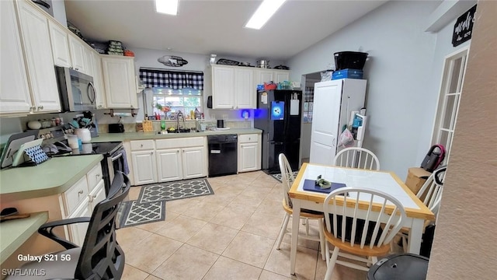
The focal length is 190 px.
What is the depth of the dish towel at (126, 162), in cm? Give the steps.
Opposite edges: (123, 148), (127, 175)
Actual span ≈ 36.0 cm
Span in pixels = √((127 − 123)² + (175 − 148)²) = 27 px
Depth = focal length × actual span ÷ span in pixels = 190 × 36.0 ÷ 27 = 253.3 cm
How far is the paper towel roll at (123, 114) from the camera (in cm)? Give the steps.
Opposite edges: (113, 114), (131, 114)
Actual span ≈ 31.7 cm
Span in pixels = 131 − 113 = 18 px
Depth = focal length × actual span ÷ span in pixels = 190 × 31.7 ÷ 18 = 334.6 cm
